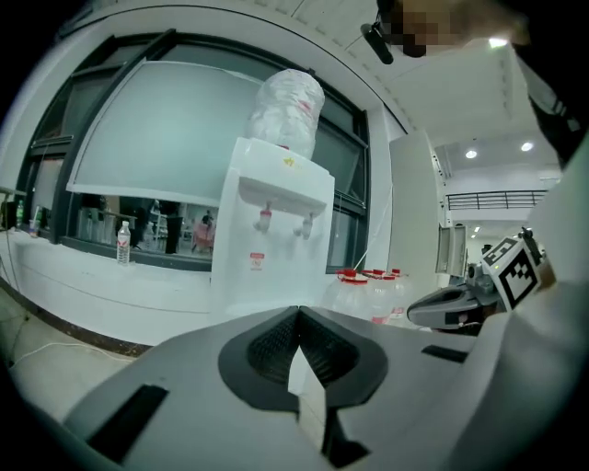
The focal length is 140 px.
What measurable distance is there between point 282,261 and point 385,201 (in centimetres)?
132.4

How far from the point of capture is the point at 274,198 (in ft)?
1.091

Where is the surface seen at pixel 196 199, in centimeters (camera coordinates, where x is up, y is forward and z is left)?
(22.9, 74.1, 62.0)

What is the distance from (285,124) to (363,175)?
4.541 ft

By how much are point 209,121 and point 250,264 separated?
109.5 centimetres

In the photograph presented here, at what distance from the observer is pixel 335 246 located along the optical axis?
5.189 feet

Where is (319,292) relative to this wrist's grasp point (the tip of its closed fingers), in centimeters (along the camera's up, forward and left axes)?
(-11.5, 27.9, -6.0)

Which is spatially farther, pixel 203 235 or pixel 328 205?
pixel 203 235

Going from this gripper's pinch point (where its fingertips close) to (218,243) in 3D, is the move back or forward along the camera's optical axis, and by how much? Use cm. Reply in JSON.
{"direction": "forward", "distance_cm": 14.6}

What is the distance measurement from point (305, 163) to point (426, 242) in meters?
1.163

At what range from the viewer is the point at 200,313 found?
455 mm

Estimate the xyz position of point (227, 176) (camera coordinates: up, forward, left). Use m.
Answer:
(0.124, 0.257, 0.142)

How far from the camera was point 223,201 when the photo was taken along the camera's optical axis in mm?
258

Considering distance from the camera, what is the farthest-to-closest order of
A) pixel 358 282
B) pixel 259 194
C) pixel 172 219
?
pixel 172 219 → pixel 358 282 → pixel 259 194

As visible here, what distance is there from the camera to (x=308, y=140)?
1.352ft

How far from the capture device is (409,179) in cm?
101.7

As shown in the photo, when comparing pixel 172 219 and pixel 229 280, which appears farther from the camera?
pixel 172 219

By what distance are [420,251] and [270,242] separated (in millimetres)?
1207

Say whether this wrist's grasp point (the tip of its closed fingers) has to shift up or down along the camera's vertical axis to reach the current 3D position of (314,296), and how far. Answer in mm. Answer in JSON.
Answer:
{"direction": "down", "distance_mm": 124}

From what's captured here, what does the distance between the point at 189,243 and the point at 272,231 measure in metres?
0.759

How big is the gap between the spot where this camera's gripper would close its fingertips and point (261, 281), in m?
0.244

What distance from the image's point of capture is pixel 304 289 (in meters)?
0.383

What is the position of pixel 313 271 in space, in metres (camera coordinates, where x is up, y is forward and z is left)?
(-0.104, 0.394, -0.049)

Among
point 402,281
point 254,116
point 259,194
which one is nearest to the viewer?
point 259,194

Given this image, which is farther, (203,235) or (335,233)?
(335,233)

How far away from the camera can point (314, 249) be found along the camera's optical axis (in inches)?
15.77

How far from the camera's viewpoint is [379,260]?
1201 millimetres
